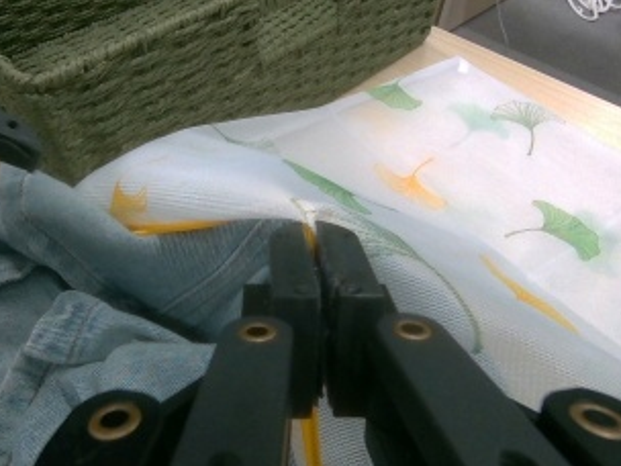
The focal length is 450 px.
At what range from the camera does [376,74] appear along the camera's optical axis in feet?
1.374

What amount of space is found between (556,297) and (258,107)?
231mm

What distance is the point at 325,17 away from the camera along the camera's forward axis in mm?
329

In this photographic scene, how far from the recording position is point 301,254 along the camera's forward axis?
0.093 meters

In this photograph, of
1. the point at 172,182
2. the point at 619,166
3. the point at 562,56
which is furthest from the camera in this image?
the point at 562,56

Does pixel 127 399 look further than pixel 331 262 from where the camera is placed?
No

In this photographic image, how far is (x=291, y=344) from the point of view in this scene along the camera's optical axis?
0.067m

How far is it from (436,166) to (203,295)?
24.8 centimetres

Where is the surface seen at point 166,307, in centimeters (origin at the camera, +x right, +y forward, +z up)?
(-5.4, 16.2, -2.8)

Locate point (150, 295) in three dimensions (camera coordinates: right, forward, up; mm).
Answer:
(-61, 163, -24)

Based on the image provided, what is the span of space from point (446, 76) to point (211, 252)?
0.355 metres

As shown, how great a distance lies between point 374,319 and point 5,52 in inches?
18.37

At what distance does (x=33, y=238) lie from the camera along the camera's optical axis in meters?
0.186

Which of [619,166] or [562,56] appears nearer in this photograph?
[619,166]

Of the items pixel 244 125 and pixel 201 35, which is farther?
pixel 244 125

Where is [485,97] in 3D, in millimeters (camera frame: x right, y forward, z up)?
(153, 405, 120)

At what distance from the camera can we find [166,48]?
0.234 m

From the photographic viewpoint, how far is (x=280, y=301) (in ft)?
0.253

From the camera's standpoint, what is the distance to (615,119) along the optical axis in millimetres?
396

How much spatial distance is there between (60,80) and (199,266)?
0.424ft

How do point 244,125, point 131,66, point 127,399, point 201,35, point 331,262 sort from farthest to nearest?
point 244,125 → point 201,35 → point 131,66 → point 331,262 → point 127,399

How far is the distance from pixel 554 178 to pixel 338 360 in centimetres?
32.7

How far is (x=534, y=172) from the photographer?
0.350 m
